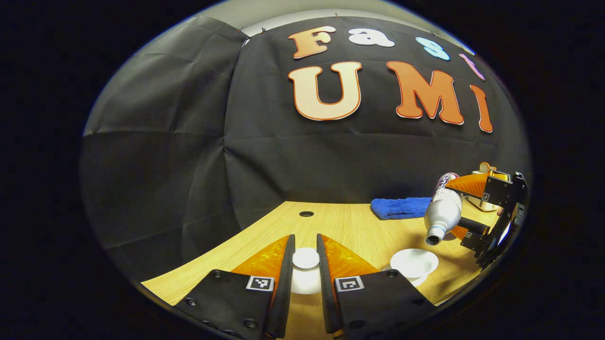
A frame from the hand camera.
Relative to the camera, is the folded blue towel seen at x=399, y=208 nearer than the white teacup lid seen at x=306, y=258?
no

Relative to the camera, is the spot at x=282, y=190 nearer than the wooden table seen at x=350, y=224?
no

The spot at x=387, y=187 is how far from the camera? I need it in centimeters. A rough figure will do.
56 cm

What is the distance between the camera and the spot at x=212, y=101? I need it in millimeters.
526 mm

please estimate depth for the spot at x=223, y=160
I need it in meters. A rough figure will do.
0.64 m

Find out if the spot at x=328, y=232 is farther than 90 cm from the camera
no

